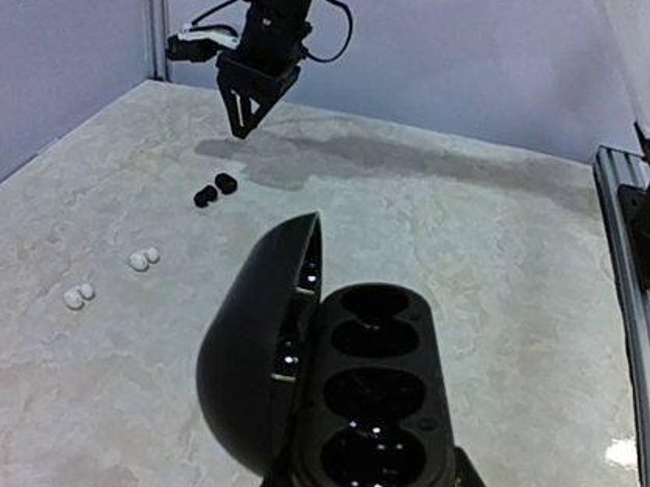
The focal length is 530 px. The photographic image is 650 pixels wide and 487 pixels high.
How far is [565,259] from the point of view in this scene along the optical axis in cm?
51.0

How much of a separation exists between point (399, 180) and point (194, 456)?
15.46 inches

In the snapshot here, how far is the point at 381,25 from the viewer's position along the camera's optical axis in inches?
27.92

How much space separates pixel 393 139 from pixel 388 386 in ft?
2.053

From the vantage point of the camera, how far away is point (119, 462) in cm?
32.6

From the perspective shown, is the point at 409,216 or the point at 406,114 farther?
the point at 406,114

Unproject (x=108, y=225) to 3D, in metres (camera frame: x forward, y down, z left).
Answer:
(0.519, -0.015, 0.224)

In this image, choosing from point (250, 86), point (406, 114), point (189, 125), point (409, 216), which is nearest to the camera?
point (250, 86)

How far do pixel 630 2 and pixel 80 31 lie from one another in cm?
68.6

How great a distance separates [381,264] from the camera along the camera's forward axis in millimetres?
496

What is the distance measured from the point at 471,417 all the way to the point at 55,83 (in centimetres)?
65.1

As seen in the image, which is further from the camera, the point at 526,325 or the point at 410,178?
the point at 410,178

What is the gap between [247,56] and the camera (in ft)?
1.612

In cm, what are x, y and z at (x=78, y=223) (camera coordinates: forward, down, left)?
(51.9, -1.7, 26.0)

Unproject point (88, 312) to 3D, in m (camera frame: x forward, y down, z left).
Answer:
(0.427, 0.062, 0.205)

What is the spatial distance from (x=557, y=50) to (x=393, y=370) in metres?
0.695

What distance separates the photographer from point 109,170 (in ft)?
1.957

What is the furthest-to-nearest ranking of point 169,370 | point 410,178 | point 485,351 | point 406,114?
point 406,114 > point 410,178 > point 485,351 > point 169,370

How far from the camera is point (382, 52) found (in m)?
0.734

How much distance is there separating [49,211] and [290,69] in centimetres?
30.5

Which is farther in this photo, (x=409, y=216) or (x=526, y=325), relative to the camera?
(x=409, y=216)

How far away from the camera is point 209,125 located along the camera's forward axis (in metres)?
0.696

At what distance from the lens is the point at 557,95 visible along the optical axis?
68.1 centimetres
